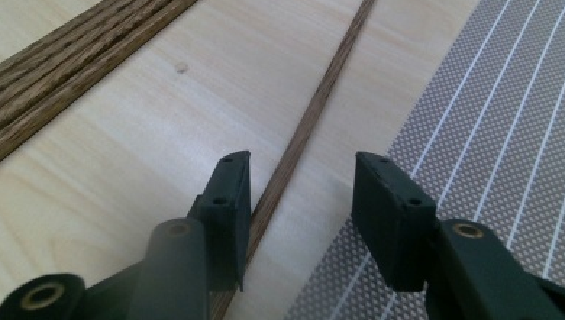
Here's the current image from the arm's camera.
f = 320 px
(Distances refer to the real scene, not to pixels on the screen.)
Going straight from the point at 355,89 to the point at 438,168 covers 4.7 centimetres.
The single chopstick near 316,107 and the striped placemat near 496,129 sit about 7.5 centimetres from each other.
The direct distance between the point at 504,149 and the point at 523,19 works out to 8.4 centimetres.
The single chopstick near 316,107 has a depth from the camera of 13.2 centimetres.
The distance separating the point at 478,131 and the point at 191,71 is roughly 12.3 centimetres.
The picture puts the point at 355,89 at a depth of 13.7 centimetres.
